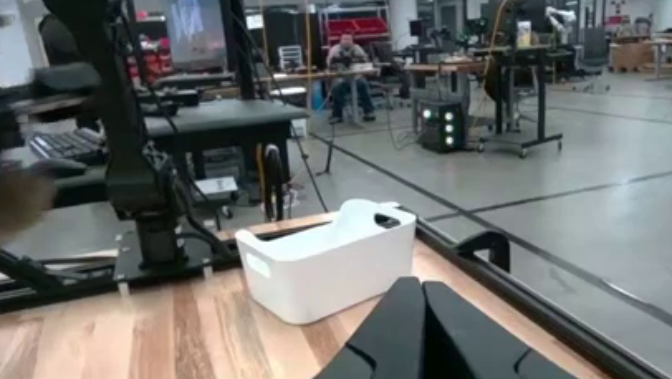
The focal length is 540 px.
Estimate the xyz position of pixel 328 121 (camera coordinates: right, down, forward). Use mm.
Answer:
(-75, -781, 6275)

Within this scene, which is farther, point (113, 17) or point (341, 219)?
point (341, 219)

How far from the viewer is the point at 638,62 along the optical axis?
601.0 centimetres

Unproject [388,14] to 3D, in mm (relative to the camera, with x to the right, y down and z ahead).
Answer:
(546, -1802, 5563)

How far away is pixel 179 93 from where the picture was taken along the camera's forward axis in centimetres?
155.6

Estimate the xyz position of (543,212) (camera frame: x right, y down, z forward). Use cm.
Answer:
(134.2, 15.0, 336.3)

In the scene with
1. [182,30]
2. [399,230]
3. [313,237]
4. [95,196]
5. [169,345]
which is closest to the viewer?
[169,345]

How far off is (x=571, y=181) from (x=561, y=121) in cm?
232.7

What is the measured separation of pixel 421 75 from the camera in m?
5.707

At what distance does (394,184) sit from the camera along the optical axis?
4232 mm

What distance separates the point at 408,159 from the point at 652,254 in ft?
8.594

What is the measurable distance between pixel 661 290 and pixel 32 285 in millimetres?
2448

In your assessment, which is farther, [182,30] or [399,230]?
[182,30]

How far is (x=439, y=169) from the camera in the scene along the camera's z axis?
457.9cm

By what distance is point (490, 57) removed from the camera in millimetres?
4707

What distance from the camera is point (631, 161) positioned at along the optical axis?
4.337m

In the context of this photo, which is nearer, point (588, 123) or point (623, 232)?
point (623, 232)

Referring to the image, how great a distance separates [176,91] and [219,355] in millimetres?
1139

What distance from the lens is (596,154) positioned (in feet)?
15.122

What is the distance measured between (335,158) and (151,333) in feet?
15.249

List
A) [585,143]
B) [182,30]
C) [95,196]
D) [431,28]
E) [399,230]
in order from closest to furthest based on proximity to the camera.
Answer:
[399,230] < [95,196] < [182,30] < [585,143] < [431,28]

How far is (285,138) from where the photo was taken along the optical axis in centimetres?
129.6

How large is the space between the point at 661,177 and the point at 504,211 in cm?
139.9
